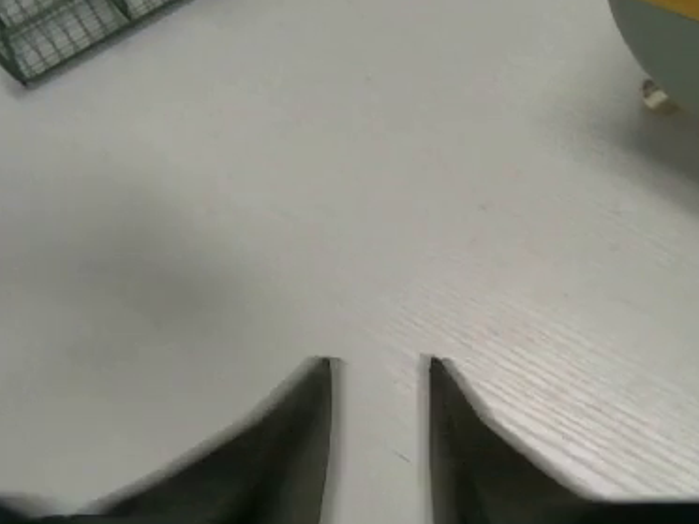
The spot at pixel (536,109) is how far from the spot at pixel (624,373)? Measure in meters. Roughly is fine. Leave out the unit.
0.17
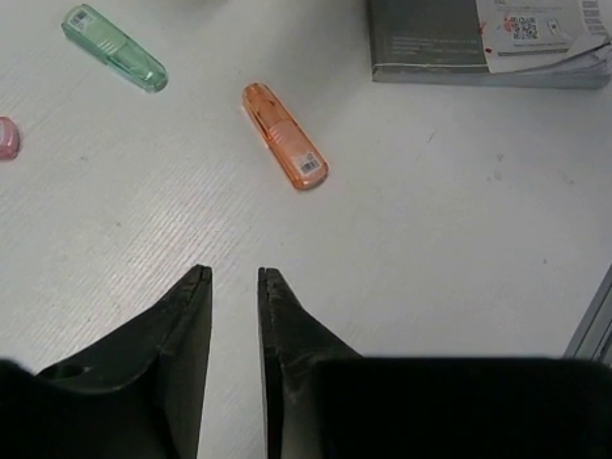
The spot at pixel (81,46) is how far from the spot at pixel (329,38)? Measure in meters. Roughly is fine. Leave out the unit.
0.19
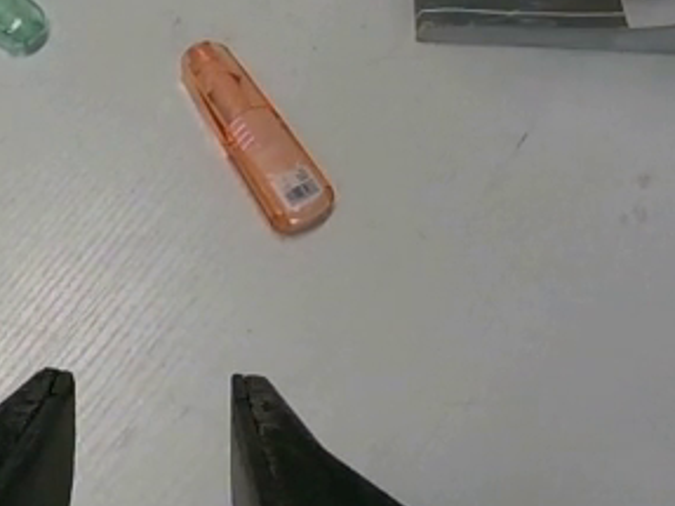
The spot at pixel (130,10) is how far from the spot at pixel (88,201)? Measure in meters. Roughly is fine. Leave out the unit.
0.09
